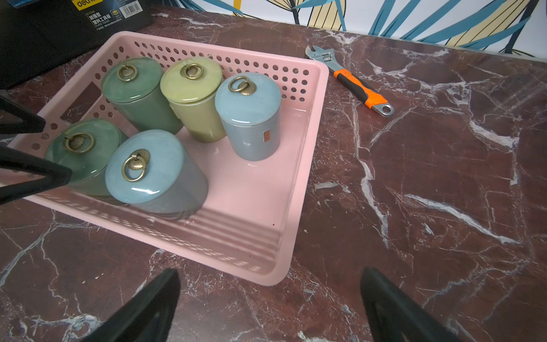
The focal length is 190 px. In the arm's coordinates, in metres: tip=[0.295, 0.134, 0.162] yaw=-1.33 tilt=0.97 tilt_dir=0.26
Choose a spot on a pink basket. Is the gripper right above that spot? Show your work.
Pink basket: at (238, 236)
Where the gripper would land: (271, 280)
Gap right in the image: about -0.044 m
Gap up in the image: about 0.047 m
Image right, in the arm's axes = (cos(yaw), sin(yaw)) = (cos(-1.33), sin(-1.33)) = (0.238, -0.971)
Image up, in the arm's axes = (-sin(yaw), cos(yaw)) = (0.971, 0.238)
Move = gap right * image right + gap up * image up = -0.044 * (0.238, -0.971) + 0.047 * (0.971, 0.238) = (0.035, 0.054) m
New position = tip + move = (0.295, 0.134) + (0.035, 0.054) = (0.330, 0.188) m
Distance to move = sqrt(0.035^2 + 0.054^2) = 0.064 m
Lined up (within 0.02 m)? 0.064 >= 0.02, so no
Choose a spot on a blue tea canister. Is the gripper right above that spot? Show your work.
Blue tea canister: at (156, 179)
Where the gripper would land: (271, 280)
Gap right in the image: about -0.112 m
Gap up in the image: about 0.079 m
Image right, in the arm's axes = (cos(yaw), sin(yaw)) = (cos(-1.33), sin(-1.33)) = (0.238, -0.971)
Image up, in the arm's axes = (-sin(yaw), cos(yaw)) = (0.971, 0.238)
Move = gap right * image right + gap up * image up = -0.112 * (0.238, -0.971) + 0.079 * (0.971, 0.238) = (0.050, 0.128) m
New position = tip + move = (0.295, 0.134) + (0.050, 0.128) = (0.345, 0.262) m
Distance to move = sqrt(0.050^2 + 0.128^2) = 0.137 m
Lined up (within 0.02 m)? 0.137 >= 0.02, so no
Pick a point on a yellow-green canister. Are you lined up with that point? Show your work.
Yellow-green canister: at (191, 81)
Where the gripper would land: (271, 280)
Gap right in the image: about -0.098 m
Gap up in the image: about 0.197 m
Image right, in the arm's axes = (cos(yaw), sin(yaw)) = (cos(-1.33), sin(-1.33)) = (0.238, -0.971)
Image up, in the arm's axes = (-sin(yaw), cos(yaw)) = (0.971, 0.238)
Move = gap right * image right + gap up * image up = -0.098 * (0.238, -0.971) + 0.197 * (0.971, 0.238) = (0.168, 0.142) m
New position = tip + move = (0.295, 0.134) + (0.168, 0.142) = (0.463, 0.276) m
Distance to move = sqrt(0.168^2 + 0.142^2) = 0.220 m
Lined up (within 0.02 m)? 0.220 >= 0.02, so no
